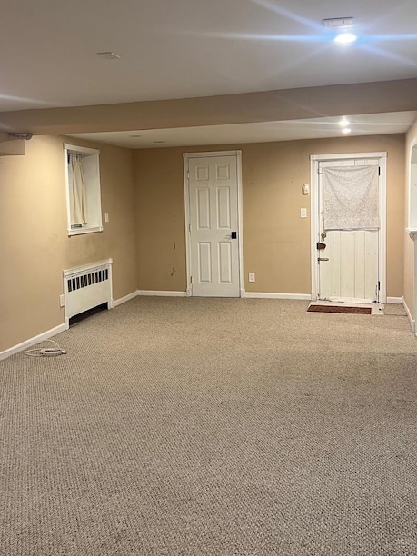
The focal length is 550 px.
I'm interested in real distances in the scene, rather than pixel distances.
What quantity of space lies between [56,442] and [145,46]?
7.77 feet

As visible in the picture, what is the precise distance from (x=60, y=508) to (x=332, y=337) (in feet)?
12.1

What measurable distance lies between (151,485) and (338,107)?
275cm

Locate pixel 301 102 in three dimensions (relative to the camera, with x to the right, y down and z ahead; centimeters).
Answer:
(66, -126, 392)

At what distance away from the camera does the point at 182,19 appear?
91.3 inches

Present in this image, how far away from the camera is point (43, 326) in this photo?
578 cm

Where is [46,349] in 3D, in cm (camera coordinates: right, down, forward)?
(-159, 70, 543)

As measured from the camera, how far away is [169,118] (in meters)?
4.23

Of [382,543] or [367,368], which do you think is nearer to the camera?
[382,543]

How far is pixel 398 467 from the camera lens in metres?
3.07

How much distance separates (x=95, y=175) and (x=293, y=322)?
3.04 metres

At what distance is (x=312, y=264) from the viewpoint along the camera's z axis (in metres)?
7.62

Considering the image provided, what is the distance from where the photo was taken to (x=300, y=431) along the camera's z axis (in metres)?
3.53

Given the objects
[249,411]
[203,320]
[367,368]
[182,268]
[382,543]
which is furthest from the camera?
[182,268]

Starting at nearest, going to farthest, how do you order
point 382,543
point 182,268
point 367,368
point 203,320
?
point 382,543
point 367,368
point 203,320
point 182,268

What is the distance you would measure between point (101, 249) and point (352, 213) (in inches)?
131

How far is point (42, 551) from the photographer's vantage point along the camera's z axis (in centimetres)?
238

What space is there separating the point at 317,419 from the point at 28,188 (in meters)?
3.51

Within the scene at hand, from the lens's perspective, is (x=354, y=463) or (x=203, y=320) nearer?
(x=354, y=463)

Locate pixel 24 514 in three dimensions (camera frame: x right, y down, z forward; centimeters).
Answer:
(-87, 112, 266)

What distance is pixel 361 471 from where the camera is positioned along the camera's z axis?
9.98 ft

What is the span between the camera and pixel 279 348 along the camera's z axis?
5408 millimetres

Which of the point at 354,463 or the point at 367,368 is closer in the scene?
the point at 354,463
